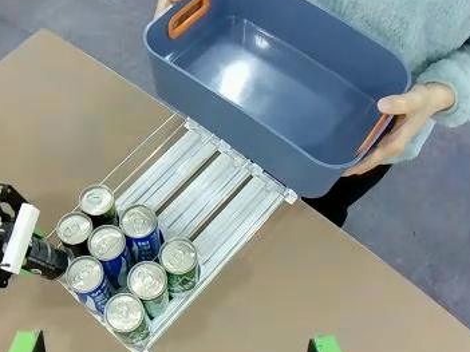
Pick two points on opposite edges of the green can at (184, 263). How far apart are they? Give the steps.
True size ≈ 4.6 cm
Opposite edges: (165, 270), (198, 260)
Size in the image = sqrt((198 - 165)^2 + (270 - 260)^2) = 34 px
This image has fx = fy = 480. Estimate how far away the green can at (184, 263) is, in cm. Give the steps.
Distance = focal length * true size / size in the image = 480 * 4.6 / 34 = 64.9 cm
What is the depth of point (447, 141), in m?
1.880
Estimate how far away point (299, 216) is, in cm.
79.8
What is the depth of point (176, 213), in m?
0.808
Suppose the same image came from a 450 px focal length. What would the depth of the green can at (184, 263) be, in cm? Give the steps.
Distance = focal length * true size / size in the image = 450 * 4.6 / 34 = 60.9 cm
